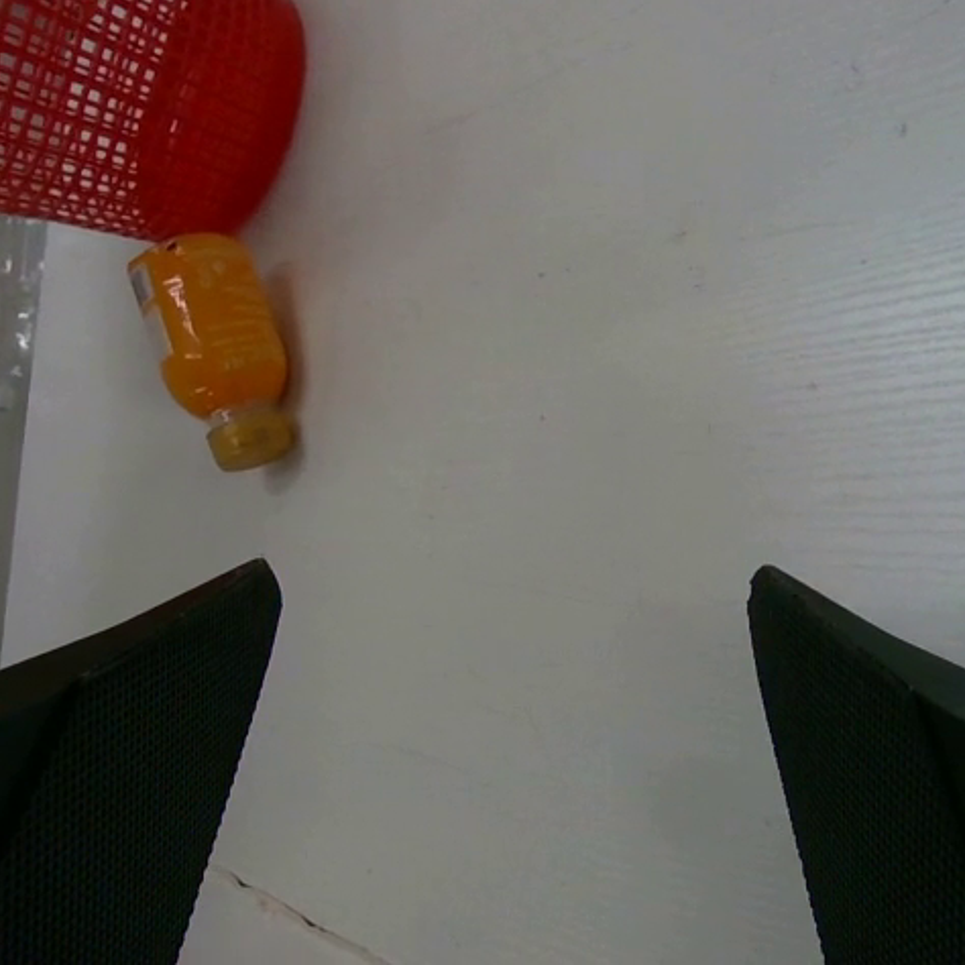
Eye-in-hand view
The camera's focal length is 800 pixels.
Operator: fingertips to the orange bottle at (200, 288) under 230 mm? (Y/N)
Robot: N
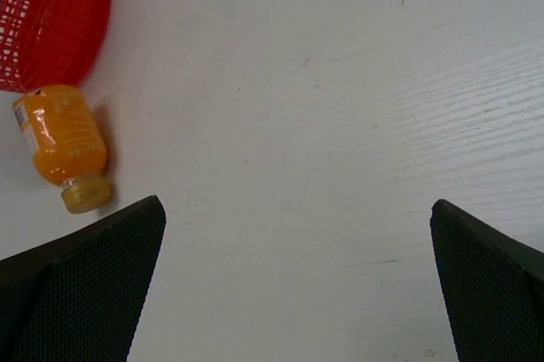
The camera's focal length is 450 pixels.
Operator: fingertips to the orange bottle under 900 mm? (Y/N)
Robot: Y
